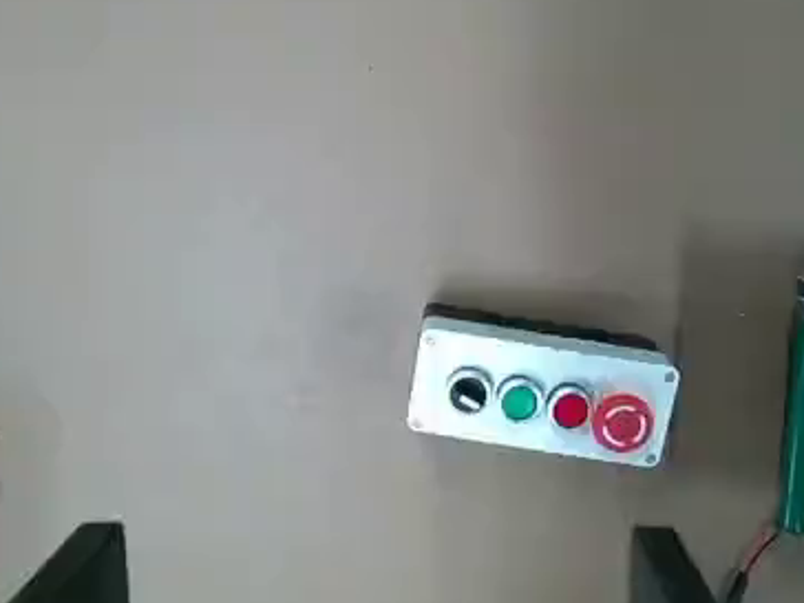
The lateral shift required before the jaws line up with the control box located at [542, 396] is 7.4 cm to the right.
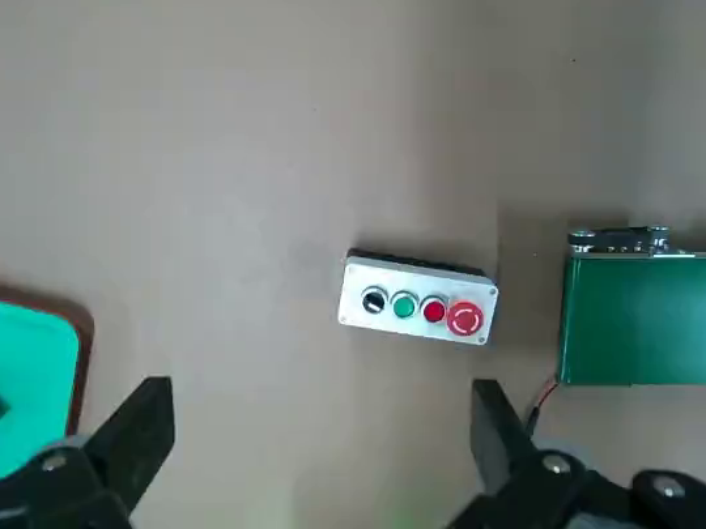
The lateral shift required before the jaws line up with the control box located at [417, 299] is 7.3 cm to the right.
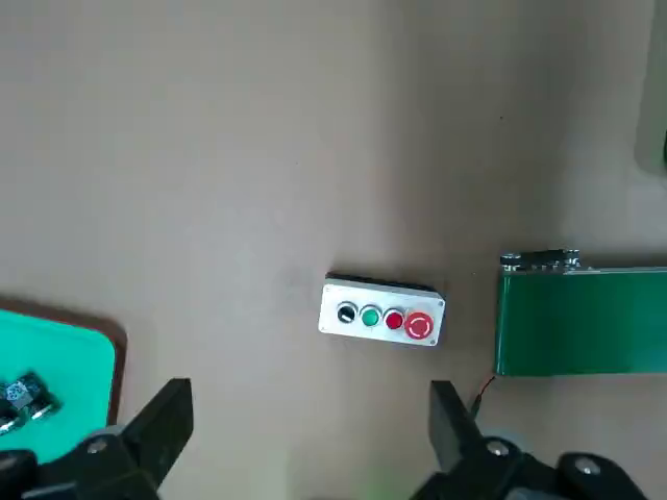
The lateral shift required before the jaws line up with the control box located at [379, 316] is 6.3 cm to the right.
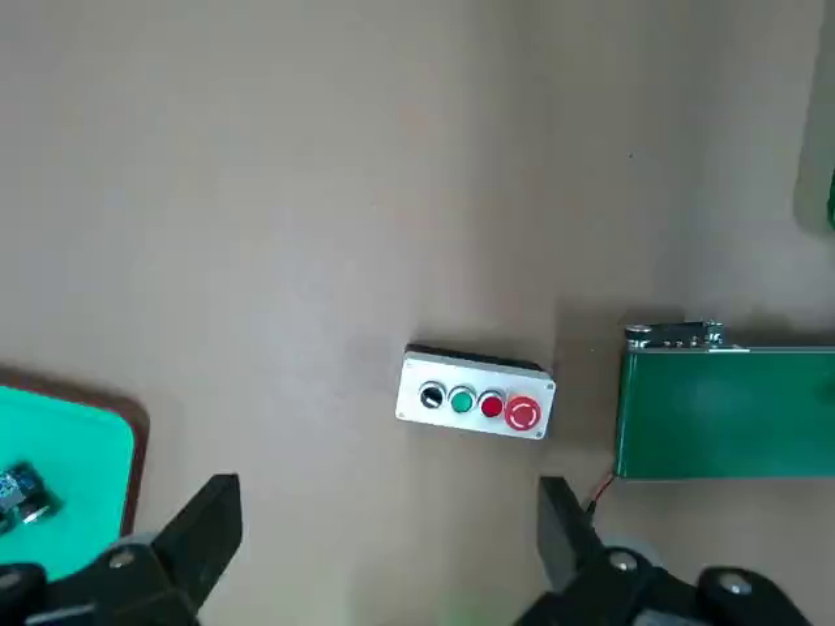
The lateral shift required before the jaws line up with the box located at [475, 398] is 6.2 cm to the right.
